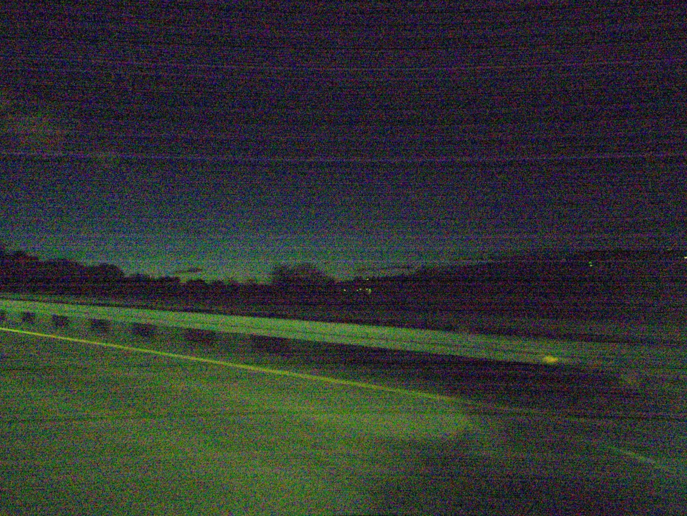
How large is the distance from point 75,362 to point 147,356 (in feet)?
3.42

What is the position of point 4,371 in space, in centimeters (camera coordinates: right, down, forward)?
(-510, 165, 663)

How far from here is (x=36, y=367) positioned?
693cm

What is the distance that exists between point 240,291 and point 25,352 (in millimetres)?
29112

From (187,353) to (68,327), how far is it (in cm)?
615

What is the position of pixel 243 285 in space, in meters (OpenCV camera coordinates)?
(-8.61, 2.35, 36.90)

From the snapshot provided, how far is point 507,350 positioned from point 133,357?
55826 millimetres

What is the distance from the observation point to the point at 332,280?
1904 inches

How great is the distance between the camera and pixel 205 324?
8356mm

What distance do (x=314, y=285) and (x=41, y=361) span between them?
35.1 m

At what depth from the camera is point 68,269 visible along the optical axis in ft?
106

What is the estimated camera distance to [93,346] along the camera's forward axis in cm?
870

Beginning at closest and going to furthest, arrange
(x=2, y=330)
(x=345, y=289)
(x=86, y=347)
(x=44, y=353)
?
(x=44, y=353)
(x=86, y=347)
(x=2, y=330)
(x=345, y=289)

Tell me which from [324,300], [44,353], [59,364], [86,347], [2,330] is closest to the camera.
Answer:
[59,364]

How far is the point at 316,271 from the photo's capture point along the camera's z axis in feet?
152

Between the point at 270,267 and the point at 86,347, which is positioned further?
the point at 270,267

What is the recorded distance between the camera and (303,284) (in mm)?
44671

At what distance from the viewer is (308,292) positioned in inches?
1688

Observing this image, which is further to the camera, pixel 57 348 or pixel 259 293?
pixel 259 293

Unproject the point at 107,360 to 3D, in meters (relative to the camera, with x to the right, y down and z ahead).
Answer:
(-3.94, 1.66, 7.28)

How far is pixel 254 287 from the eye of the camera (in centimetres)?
3750

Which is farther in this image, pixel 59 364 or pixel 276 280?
pixel 276 280

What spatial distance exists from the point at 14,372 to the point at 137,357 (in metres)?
1.63
